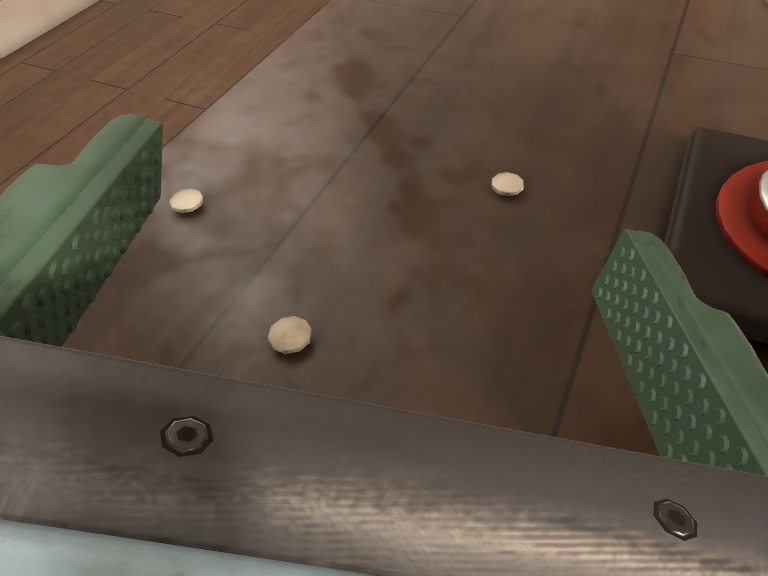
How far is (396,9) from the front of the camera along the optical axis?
445 mm

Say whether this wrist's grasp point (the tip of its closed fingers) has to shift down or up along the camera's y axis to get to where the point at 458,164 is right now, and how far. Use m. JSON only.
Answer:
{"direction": "up", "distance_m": 0.046}

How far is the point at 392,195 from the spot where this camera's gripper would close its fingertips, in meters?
0.159

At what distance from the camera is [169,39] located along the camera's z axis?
6.623 feet

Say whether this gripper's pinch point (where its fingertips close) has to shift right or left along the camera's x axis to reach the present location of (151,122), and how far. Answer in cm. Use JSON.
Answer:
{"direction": "left", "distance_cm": 5.4}

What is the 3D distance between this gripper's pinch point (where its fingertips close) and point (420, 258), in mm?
128

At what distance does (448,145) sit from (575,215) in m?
0.081

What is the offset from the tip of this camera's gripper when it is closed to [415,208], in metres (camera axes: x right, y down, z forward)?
(0.013, -0.020, 0.150)

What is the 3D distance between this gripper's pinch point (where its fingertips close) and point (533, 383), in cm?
11.2

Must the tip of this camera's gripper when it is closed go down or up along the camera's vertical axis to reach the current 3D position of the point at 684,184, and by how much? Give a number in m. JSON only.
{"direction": "up", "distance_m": 0.028}

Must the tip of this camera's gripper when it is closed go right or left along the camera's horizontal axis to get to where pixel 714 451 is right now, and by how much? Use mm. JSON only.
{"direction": "right", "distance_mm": 53}

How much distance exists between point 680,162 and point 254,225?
0.218 metres

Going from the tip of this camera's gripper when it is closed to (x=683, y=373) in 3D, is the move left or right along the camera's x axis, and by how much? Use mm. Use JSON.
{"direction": "right", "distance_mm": 54}

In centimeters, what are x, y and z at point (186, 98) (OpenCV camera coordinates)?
(-56.4, -54.2, 177.7)

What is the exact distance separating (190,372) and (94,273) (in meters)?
0.058

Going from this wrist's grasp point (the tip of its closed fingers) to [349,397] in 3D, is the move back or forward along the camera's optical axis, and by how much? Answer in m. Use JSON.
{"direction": "forward", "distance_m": 0.080}

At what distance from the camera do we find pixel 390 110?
35.9cm

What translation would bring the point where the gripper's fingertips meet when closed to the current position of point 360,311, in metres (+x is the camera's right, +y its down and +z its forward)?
(-0.012, 0.028, 0.108)

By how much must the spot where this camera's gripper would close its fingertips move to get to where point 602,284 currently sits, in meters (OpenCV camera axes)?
(0.053, 0.018, 0.006)

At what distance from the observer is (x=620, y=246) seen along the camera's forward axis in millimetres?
153
